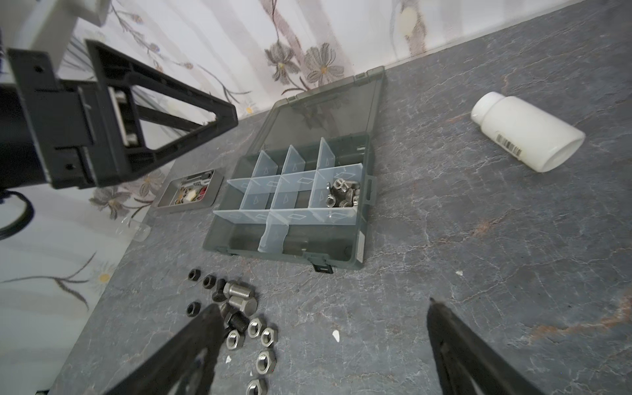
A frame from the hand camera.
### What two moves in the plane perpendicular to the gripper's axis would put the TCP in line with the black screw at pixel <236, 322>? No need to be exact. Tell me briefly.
Move 0.13 m to the left and 0.23 m down.

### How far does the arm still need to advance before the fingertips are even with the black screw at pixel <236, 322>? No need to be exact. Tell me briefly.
I'd say 0.16 m.

